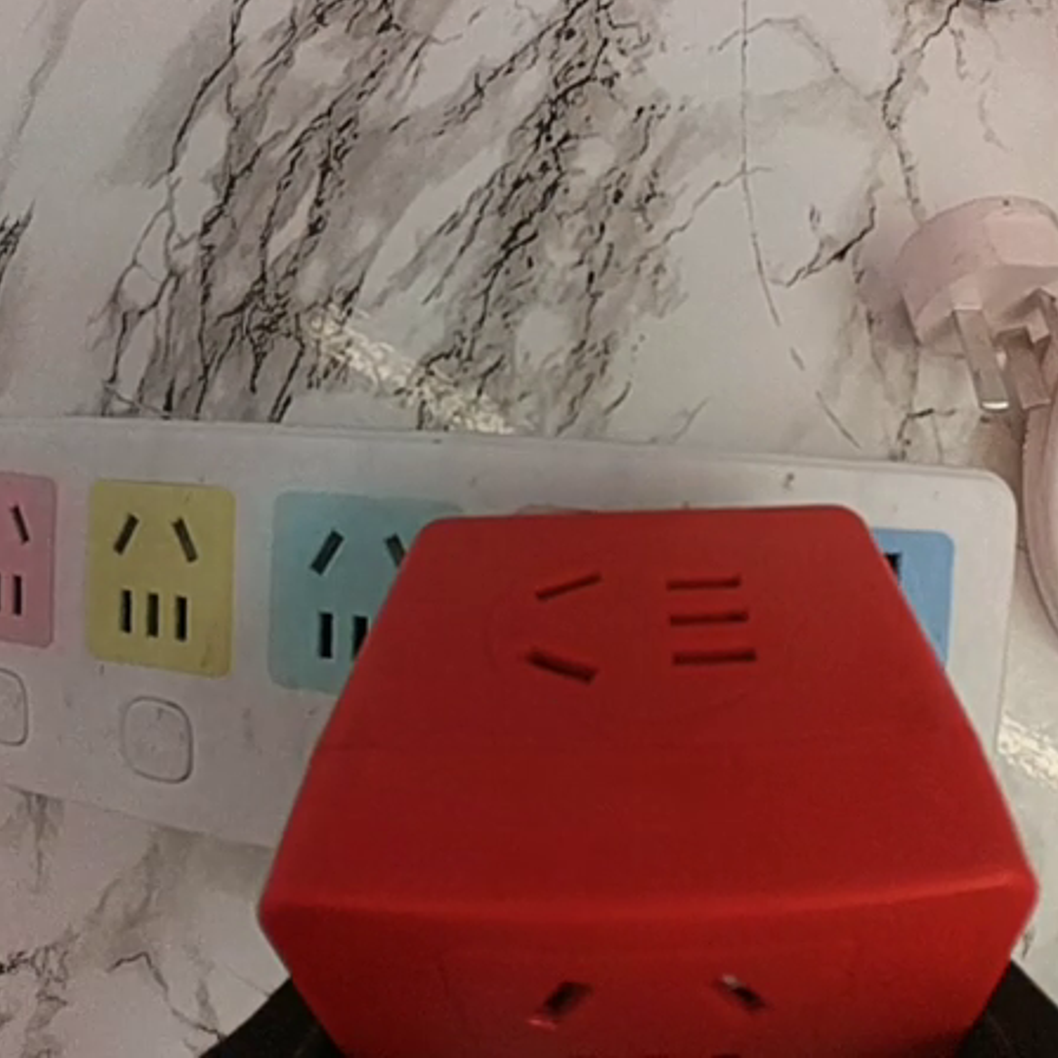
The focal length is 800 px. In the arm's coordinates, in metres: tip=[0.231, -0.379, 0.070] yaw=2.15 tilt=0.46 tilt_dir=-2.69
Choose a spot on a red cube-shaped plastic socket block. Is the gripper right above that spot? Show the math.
Red cube-shaped plastic socket block: pixel (650, 792)
Going straight down, the gripper lands at: (636, 772)
Error right in the image ≈ -0.001 m
Error up in the image ≈ 0.031 m, after correcting for the viewing angle (in raw pixels, the point is below the landing spot)
Image right, in the arm's axes = (cos(yaw), sin(yaw)) = (cos(2.15), sin(2.15)) = (-0.547, 0.837)
Image up, in the arm's axes = (-sin(yaw), cos(yaw)) = (-0.837, -0.547)
Move = error right × image right + error up × image up = -0.001 × (-0.547, 0.837) + 0.031 × (-0.837, -0.547) = (-0.025, -0.018) m
Goal = tip + move = (0.231, -0.379) + (-0.025, -0.018) = (0.206, -0.397) m
Length of the move = √((-0.025)² + (-0.018)²) = 0.031 m
Lined up (within 0.02 m)? 0.031 ≥ 0.02, so no
